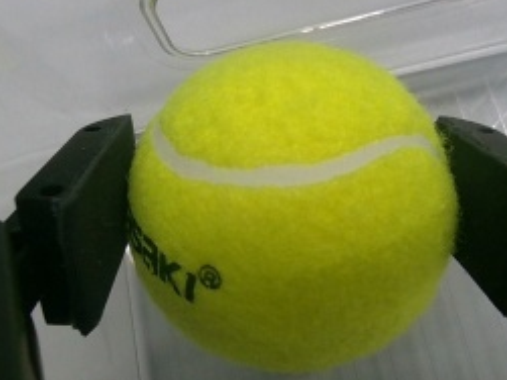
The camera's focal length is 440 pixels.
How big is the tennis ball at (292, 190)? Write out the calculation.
Physical size ≈ 6.6 cm
Endpoints: (292, 43), (292, 370)
Size in pixels = 370 − 43 = 327 px
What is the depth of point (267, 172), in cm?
7.6
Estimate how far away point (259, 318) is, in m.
0.079
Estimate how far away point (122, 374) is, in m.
0.124
